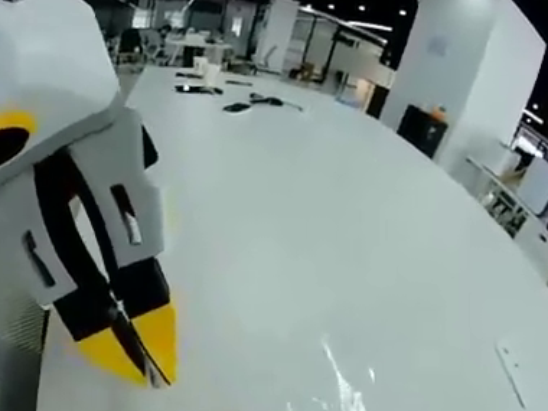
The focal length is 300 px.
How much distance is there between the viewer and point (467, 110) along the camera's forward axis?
2.04 metres

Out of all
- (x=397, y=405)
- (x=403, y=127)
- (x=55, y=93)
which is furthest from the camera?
(x=403, y=127)

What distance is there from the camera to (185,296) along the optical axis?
27.2 cm

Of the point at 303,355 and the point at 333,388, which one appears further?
the point at 303,355

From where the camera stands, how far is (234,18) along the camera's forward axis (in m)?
5.26

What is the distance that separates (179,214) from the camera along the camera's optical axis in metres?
0.38

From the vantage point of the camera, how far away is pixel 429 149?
7.433 ft

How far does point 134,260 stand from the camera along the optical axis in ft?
0.39

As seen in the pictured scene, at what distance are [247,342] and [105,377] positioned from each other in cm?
12.8

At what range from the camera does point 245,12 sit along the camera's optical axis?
17.112 feet

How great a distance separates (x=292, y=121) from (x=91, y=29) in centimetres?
88.1

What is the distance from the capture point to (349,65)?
5.75m

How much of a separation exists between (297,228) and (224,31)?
6.16 metres

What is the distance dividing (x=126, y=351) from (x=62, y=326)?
13.9 cm

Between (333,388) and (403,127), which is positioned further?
(403,127)

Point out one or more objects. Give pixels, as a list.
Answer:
- white pillar (465, 68)

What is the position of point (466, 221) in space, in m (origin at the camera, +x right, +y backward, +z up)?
(0.556, -0.754, -0.013)

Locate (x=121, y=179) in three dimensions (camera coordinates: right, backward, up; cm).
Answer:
(-6.0, -11.2, 1.3)
